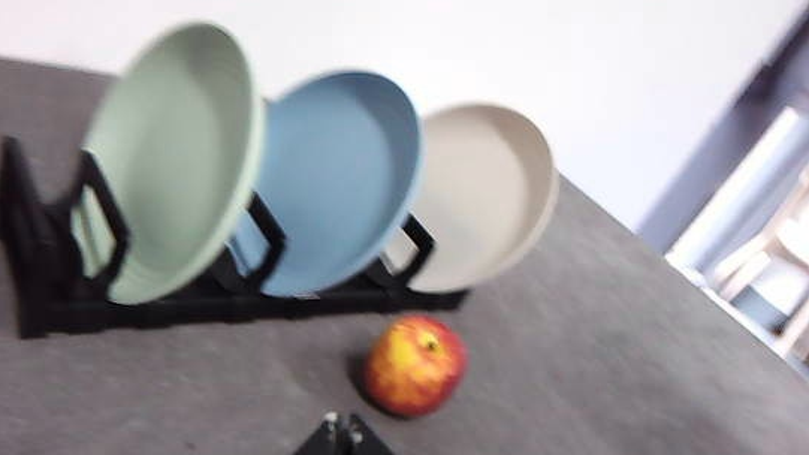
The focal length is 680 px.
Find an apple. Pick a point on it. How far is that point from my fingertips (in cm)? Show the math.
Where the fingertips would meet: at (342, 437), depth ≈ 13.3 cm
Apple: at (414, 367), depth ≈ 47.4 cm
Forward = object depth − fingertip depth = 47.4 − 13.3 = 34.1 cm
Right of the fingertips ≈ 5.0 cm
Down from the fingertips ≈ 2.0 cm
Total distance = √(forward² + right² + down²) = √(34.1² + 5.0² + 2.0²) = 34.5 cm
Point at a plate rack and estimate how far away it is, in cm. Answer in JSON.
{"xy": [41, 261], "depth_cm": 40.8}
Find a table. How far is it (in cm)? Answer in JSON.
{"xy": [35, 436], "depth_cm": 38.5}
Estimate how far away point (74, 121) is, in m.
0.667
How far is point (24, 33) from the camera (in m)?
0.712
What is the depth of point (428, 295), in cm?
62.8
